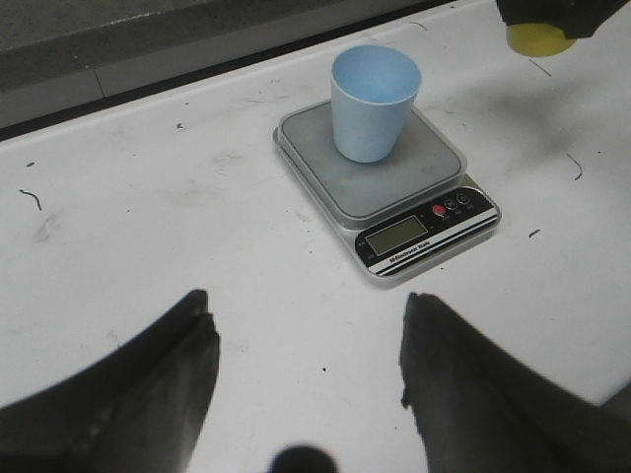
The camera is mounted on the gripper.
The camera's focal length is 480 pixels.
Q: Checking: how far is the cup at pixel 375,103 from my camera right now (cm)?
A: Around 37.4 centimeters.
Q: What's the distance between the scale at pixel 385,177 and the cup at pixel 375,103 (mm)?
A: Around 86 millimeters.
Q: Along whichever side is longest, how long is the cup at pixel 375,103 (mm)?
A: Around 101 millimeters.
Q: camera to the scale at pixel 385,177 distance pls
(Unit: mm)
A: Around 440 millimeters.
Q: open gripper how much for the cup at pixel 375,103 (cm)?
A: Around 6.6 centimeters.
